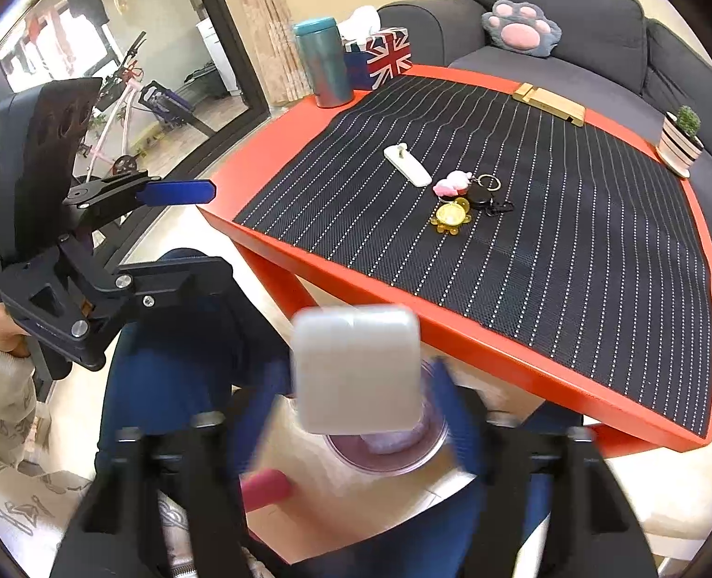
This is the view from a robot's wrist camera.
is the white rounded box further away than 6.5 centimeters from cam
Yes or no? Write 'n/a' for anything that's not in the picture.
Yes.
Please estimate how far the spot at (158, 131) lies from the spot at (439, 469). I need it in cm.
308.3
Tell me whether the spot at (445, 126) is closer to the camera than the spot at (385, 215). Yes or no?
No.
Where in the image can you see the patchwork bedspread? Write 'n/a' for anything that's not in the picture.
n/a
